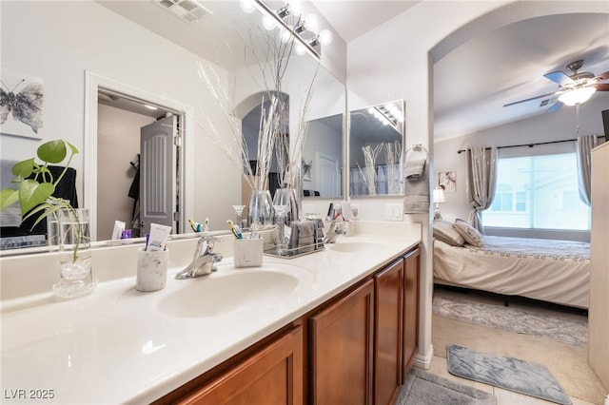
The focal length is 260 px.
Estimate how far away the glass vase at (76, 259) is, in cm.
68.5
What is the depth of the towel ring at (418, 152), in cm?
172.6
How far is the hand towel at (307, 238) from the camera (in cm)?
130.5
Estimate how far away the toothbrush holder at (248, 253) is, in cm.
97.8
